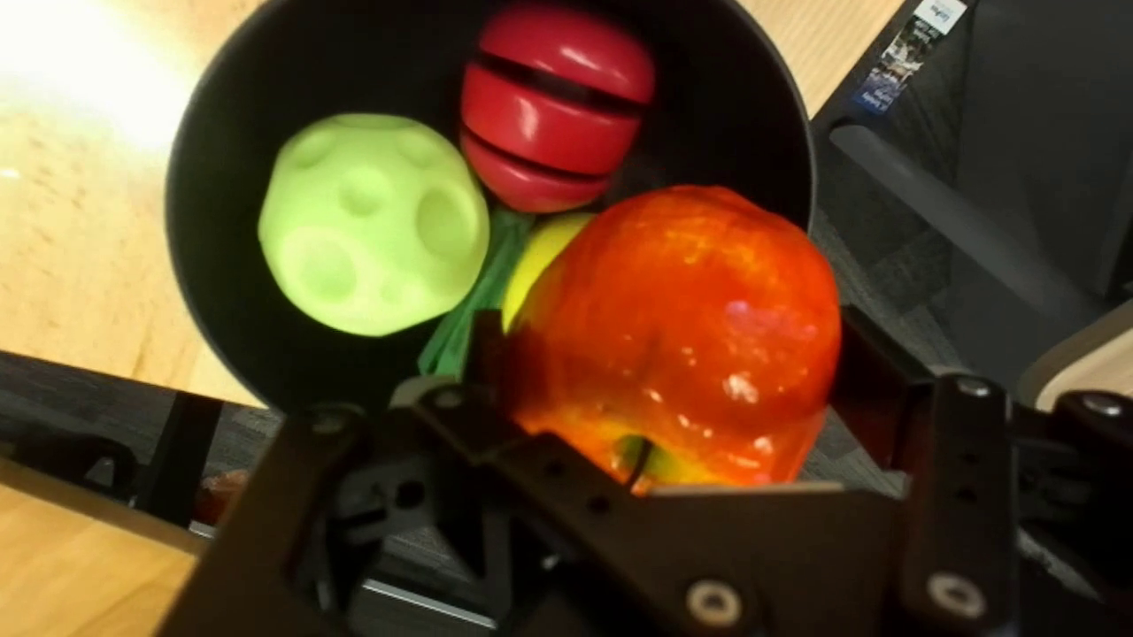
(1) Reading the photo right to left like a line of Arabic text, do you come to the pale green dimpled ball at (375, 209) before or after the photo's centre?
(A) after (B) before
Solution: (A) after
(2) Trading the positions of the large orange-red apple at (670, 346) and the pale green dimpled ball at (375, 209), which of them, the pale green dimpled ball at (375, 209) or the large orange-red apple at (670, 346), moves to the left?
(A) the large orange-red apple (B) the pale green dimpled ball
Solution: (A) the large orange-red apple
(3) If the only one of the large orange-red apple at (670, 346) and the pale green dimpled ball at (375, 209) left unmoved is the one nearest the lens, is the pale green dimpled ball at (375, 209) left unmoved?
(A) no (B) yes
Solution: (A) no
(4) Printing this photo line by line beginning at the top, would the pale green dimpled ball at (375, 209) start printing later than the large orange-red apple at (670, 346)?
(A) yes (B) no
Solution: (B) no
